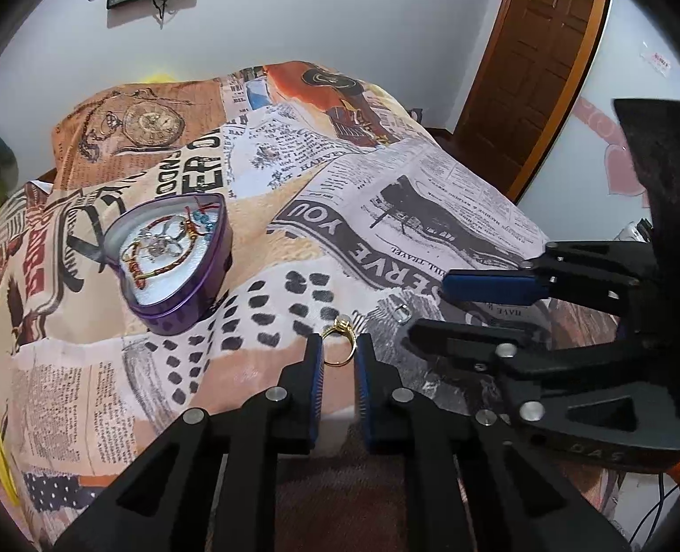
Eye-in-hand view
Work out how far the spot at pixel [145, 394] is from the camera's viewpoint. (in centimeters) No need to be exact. Approximately 12 cm.
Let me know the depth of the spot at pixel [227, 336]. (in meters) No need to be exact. It's 0.12 m away.
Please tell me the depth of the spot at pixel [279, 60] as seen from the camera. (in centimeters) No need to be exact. I'd say 102 cm.
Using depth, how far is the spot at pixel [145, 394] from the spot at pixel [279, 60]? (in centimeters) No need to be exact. The distance is about 148 cm.
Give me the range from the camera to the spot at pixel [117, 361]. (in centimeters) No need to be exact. Estimated at 12 cm.
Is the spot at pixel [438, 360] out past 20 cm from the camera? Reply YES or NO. NO.
